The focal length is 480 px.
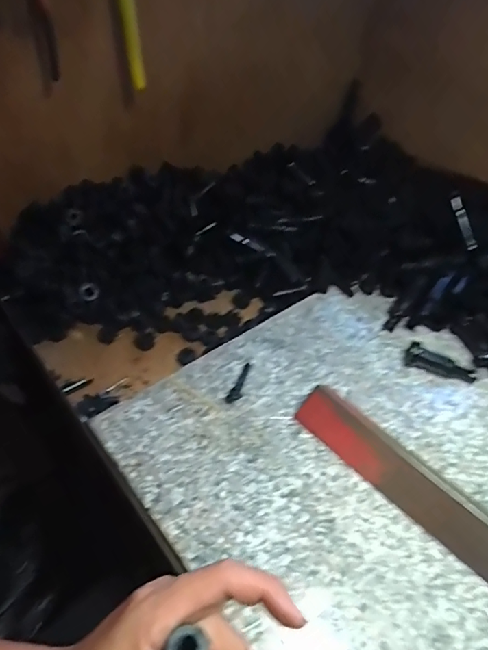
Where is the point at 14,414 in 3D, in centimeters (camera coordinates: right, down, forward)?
(-55.8, 21.9, 116.5)

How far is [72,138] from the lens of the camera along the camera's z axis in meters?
0.545

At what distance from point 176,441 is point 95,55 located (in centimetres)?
37.6

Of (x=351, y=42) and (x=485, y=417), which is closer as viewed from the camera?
(x=485, y=417)

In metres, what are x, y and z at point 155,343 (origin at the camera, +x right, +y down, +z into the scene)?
(-0.090, 0.019, 0.488)

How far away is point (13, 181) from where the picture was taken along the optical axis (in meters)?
0.566

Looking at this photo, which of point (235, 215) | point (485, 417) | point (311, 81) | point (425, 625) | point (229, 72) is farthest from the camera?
point (311, 81)

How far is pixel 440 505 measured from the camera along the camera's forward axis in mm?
356

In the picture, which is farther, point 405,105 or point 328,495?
point 405,105

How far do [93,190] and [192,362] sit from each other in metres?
0.238

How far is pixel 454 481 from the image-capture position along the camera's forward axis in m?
0.385

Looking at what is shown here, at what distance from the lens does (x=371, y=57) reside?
0.714 metres

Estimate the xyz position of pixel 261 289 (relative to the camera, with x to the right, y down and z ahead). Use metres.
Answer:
(0.019, -0.040, 0.534)

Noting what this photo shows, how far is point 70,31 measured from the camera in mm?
434

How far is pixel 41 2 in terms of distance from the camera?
39.1cm

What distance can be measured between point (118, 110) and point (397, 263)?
1.205 feet

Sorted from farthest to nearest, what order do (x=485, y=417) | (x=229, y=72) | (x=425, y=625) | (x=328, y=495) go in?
(x=229, y=72)
(x=485, y=417)
(x=328, y=495)
(x=425, y=625)

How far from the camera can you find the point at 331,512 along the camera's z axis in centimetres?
35.8

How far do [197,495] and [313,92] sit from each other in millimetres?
629

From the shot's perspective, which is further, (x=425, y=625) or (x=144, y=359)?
(x=144, y=359)

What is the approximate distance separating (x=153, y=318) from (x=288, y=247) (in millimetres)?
174

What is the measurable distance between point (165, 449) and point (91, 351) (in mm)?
148

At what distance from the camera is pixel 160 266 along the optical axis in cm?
52.9
